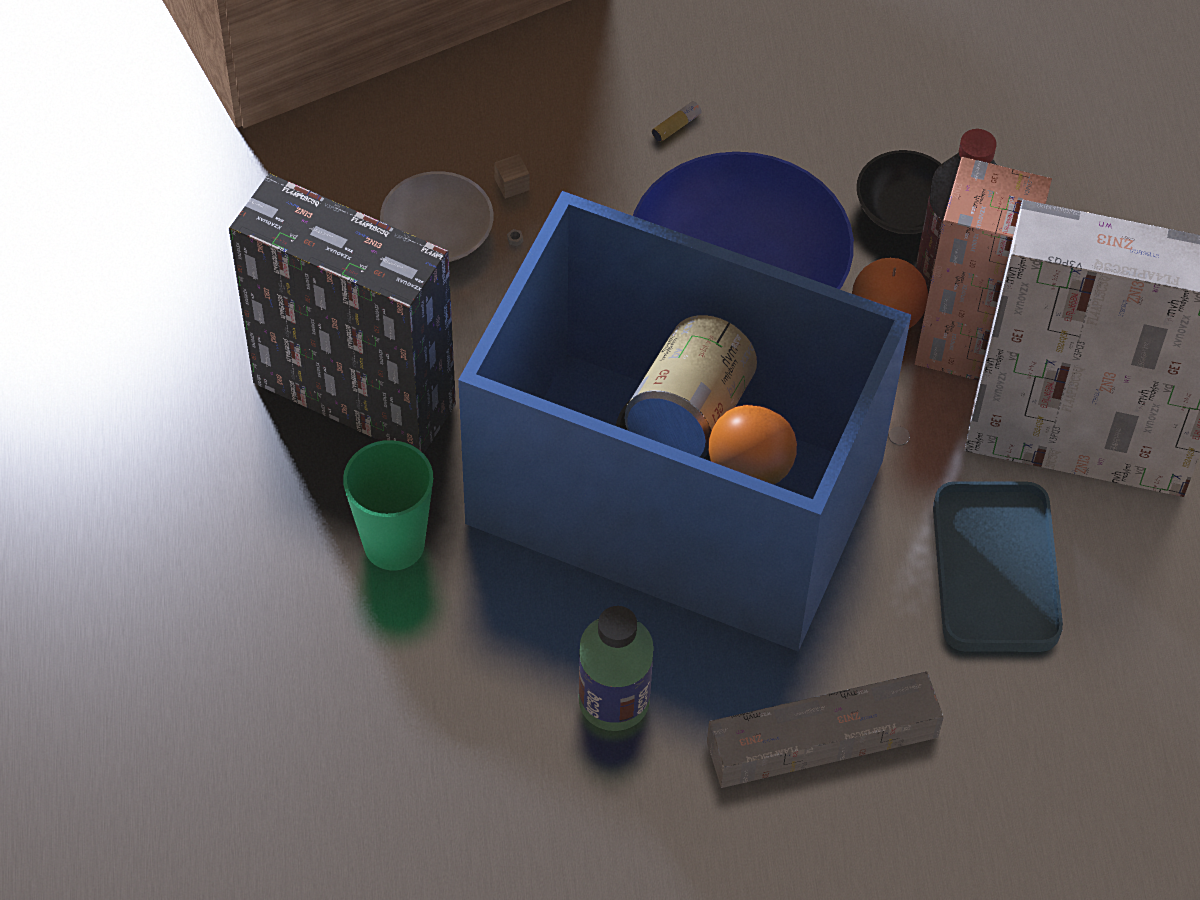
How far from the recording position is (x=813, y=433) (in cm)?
238.5

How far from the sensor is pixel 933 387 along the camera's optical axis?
243.6cm

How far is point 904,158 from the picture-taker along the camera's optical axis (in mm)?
2540

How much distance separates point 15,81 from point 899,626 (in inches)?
38.20

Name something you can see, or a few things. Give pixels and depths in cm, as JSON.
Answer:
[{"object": "bowl", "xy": [440, 211], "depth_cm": 252.3}]

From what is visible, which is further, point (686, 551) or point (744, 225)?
point (744, 225)

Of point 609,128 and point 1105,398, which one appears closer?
point 1105,398

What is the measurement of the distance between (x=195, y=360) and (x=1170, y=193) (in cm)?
89.2

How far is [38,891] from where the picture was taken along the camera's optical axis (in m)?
2.175

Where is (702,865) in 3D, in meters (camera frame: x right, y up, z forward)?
(0.080, -0.325, 2.195)

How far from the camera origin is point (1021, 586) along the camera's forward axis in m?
2.329

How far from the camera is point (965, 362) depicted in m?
2.423

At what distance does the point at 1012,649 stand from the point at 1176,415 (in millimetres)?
233

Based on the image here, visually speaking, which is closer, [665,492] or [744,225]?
[665,492]

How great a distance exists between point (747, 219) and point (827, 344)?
0.283 meters

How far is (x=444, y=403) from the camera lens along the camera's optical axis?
2.386m

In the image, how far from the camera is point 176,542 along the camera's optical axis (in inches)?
92.19

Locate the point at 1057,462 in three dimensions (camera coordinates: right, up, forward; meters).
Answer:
(0.389, -0.011, 2.382)
